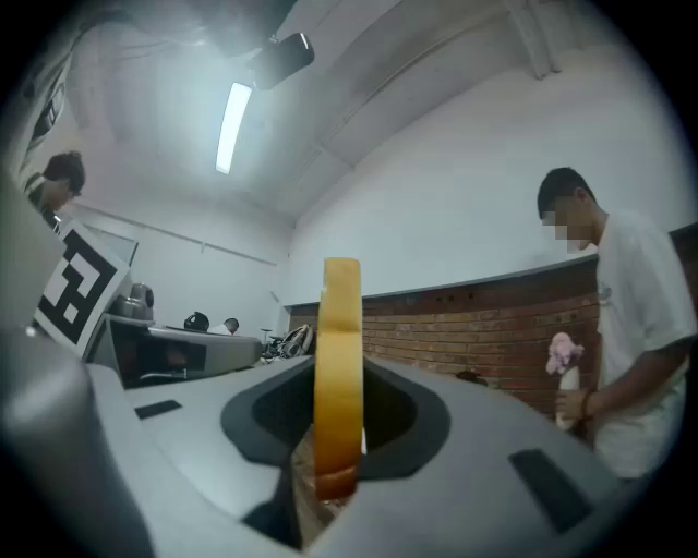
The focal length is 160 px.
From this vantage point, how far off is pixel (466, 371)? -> 0.69m
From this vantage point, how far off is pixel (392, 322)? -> 1.15m
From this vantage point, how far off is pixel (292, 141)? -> 1.53m
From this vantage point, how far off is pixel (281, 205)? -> 2.53m
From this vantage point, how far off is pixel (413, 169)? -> 1.09m
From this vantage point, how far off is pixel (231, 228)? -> 2.24m
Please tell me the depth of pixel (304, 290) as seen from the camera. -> 2.03m
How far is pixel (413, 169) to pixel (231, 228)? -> 2.59m
